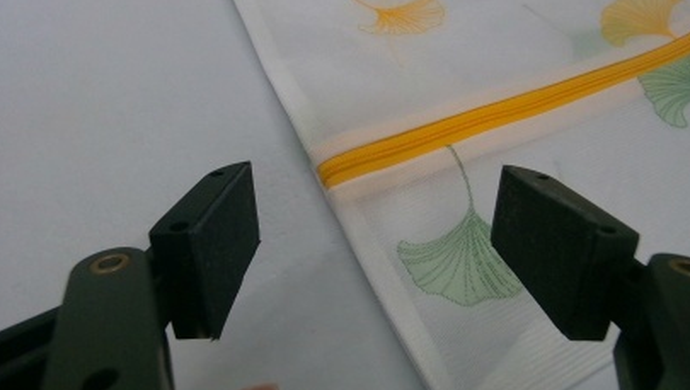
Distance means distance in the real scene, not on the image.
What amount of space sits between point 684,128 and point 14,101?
30.2 cm

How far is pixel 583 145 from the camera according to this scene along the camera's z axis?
0.153 meters

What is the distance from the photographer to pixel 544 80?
0.557ft

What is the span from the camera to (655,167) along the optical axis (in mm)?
148

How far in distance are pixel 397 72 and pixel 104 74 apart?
14.3 centimetres

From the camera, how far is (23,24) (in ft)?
0.655

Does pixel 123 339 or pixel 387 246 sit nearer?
pixel 123 339

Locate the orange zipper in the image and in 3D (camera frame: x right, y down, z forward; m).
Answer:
(501, 121), at (0.068, -0.032, 0.159)

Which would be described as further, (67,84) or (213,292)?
(67,84)

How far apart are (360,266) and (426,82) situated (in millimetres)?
92

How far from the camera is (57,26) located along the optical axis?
198mm

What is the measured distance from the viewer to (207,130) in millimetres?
164

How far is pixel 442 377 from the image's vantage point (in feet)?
0.373

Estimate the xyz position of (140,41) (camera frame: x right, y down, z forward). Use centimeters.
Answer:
(-10.5, -7.9, 19.1)

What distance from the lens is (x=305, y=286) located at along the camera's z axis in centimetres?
12.9

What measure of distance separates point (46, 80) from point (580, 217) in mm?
229

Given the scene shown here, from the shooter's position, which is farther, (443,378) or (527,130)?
(527,130)

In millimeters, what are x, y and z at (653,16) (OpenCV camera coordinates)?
(161, -94, 190)
